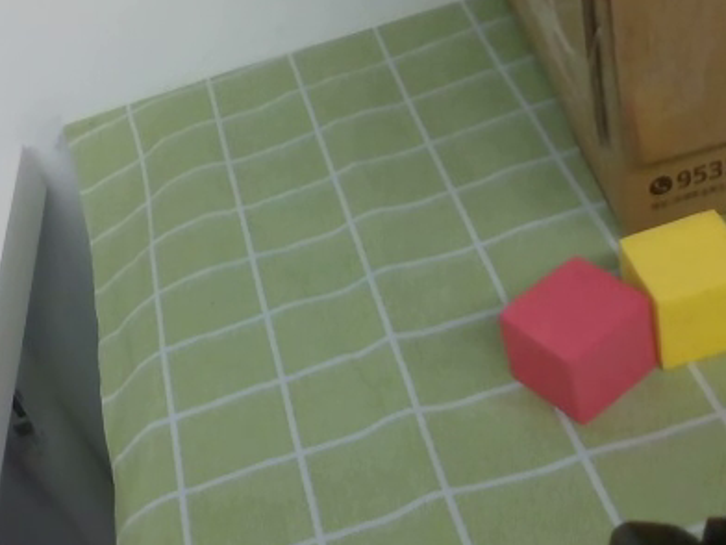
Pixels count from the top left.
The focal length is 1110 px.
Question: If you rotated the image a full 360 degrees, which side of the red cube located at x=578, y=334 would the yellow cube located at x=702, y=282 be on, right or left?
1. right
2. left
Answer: 1. right

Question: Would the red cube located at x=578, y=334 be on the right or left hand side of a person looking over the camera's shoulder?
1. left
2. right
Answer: 2. right

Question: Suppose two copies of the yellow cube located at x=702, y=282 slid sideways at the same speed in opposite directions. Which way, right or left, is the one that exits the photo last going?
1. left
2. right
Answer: 1. left

